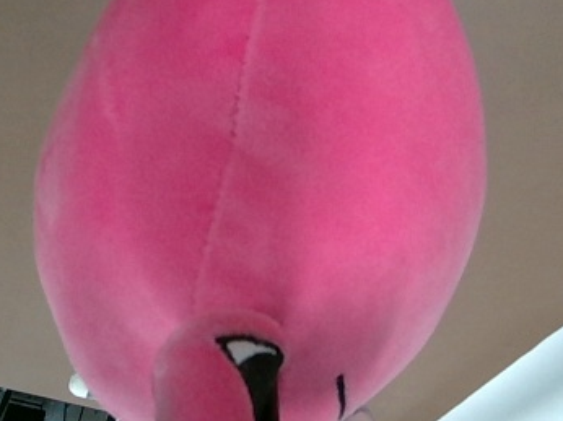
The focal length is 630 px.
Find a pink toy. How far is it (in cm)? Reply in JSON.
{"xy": [262, 168], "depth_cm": 14.8}
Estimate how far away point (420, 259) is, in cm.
16.3
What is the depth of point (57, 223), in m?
0.159
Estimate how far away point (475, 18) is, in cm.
49.1
